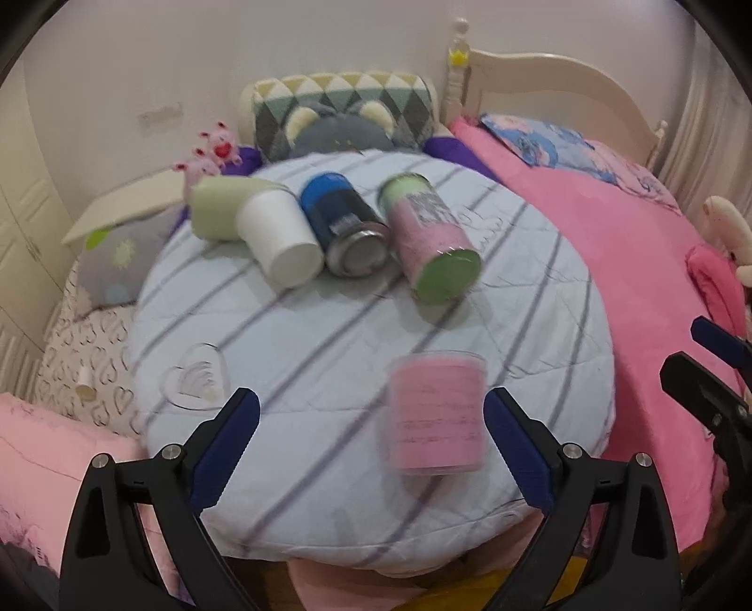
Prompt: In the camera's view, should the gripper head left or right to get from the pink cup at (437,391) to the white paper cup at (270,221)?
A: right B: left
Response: B

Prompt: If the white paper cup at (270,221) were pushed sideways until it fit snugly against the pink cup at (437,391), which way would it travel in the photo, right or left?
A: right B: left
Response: A

